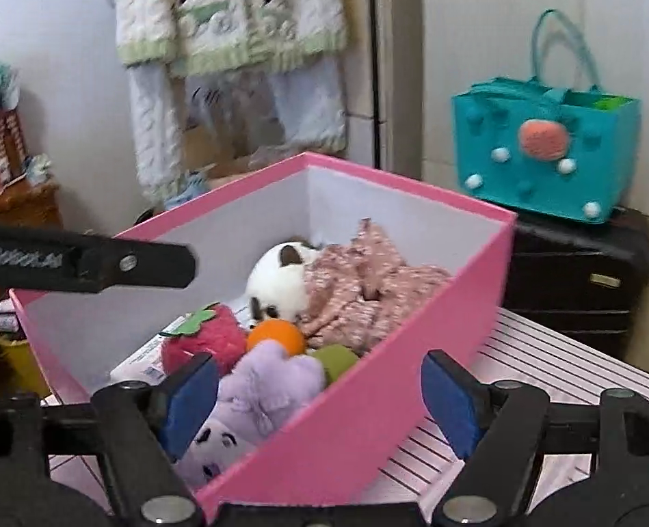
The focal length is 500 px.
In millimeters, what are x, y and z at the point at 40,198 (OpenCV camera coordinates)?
(-721, -161, 1148)

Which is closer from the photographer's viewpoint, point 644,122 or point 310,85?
point 644,122

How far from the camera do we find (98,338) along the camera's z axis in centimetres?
34.4

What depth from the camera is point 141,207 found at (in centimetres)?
176.3

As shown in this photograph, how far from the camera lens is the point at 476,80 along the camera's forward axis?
3.264 feet

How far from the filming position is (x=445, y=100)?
3.492 ft

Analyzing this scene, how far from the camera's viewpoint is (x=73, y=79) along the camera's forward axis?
1397 millimetres

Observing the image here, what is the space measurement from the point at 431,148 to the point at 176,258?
1030mm

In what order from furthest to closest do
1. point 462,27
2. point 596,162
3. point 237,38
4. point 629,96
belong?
point 237,38
point 462,27
point 629,96
point 596,162

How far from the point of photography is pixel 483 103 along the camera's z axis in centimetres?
80.6

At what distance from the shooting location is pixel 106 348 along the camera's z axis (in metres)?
0.352

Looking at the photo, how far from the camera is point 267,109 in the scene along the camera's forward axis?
1529mm

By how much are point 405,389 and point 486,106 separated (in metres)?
0.662

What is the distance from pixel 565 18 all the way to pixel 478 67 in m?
0.226

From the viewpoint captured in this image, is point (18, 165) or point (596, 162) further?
point (18, 165)

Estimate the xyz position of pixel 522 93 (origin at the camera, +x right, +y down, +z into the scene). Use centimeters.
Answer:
(30.8, -26.1, 71.9)

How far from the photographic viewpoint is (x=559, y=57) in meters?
0.858

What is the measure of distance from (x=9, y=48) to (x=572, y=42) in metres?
1.486

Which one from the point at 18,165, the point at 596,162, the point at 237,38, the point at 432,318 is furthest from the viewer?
the point at 18,165

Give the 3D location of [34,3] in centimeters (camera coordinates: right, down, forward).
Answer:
(-86.7, -77.3, 120.2)

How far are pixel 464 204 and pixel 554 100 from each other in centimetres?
50.0

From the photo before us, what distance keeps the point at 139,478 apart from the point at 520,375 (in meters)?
0.351

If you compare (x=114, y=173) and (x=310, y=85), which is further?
(x=114, y=173)
